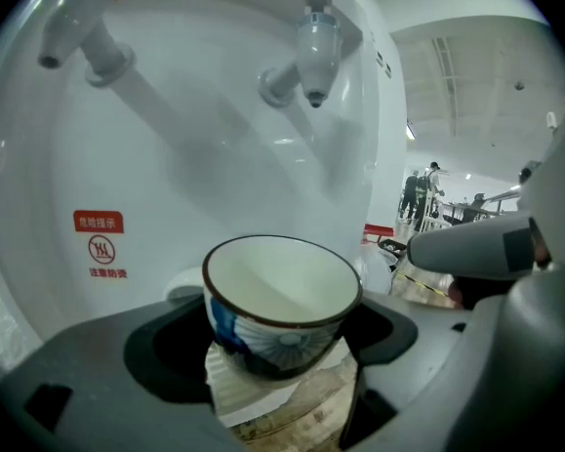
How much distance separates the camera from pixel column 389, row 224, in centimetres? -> 97.2 cm
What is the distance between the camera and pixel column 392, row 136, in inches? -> 27.0 in
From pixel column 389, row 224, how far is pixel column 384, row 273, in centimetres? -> 79.7 cm
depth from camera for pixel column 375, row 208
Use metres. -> 0.739 m
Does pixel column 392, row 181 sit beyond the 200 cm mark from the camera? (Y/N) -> N
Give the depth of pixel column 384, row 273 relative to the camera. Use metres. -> 0.375 m
